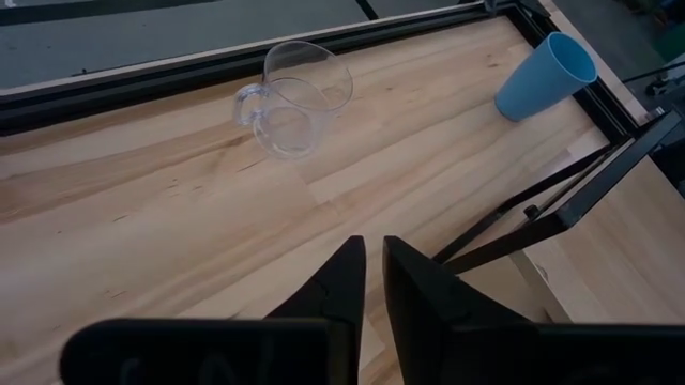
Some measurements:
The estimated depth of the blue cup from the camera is 0.420 metres.
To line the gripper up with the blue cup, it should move 0.233 metres to the right and 0.053 metres up.
